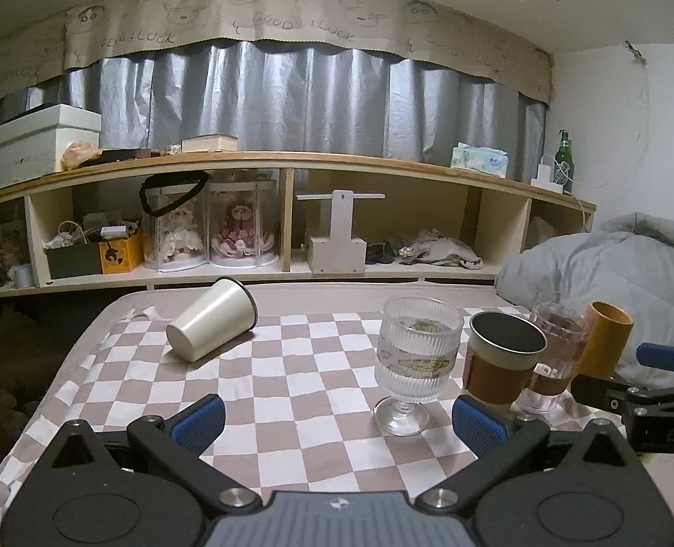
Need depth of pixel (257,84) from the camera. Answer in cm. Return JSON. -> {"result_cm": 94.5}
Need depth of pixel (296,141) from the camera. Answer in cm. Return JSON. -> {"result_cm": 104.2}
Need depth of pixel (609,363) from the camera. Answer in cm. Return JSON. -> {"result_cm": 32.5}
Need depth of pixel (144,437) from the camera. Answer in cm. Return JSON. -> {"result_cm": 7.6}
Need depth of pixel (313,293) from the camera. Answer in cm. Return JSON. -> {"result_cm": 70.9}
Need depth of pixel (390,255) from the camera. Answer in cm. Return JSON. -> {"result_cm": 96.2}
